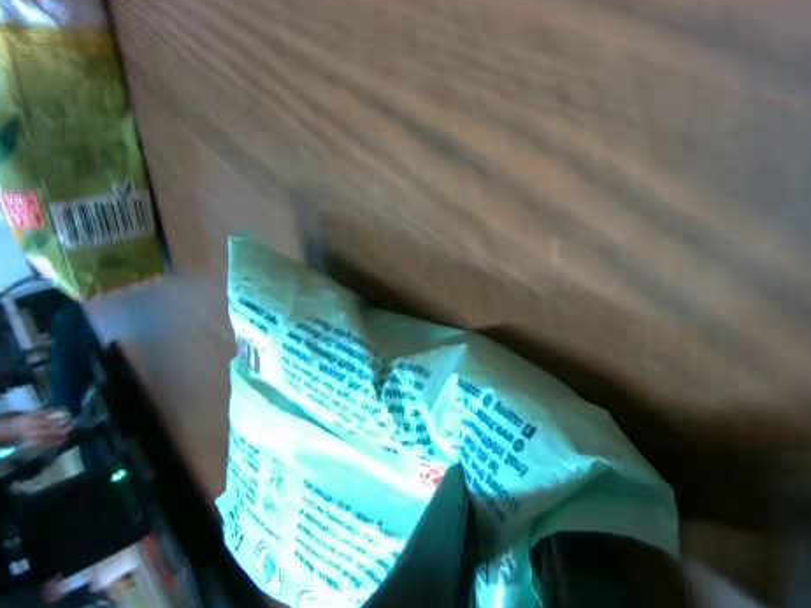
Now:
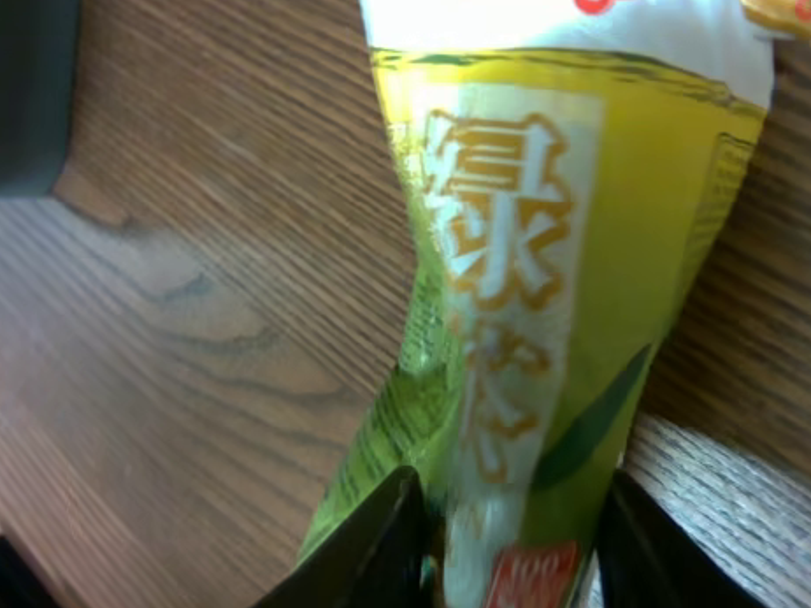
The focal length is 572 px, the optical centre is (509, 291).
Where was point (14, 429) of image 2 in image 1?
hidden
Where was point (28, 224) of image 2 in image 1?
hidden
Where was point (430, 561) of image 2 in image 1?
moved
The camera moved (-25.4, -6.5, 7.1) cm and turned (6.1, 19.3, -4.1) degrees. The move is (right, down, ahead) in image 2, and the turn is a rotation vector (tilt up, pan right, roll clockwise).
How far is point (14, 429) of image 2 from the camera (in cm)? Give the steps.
Same point in image 1: hidden, so can't triangulate
Estimated depth ≈ 25.8 cm
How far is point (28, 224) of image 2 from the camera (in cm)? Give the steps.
Same point in image 1: hidden, so can't triangulate
Estimated depth ≈ 22.2 cm
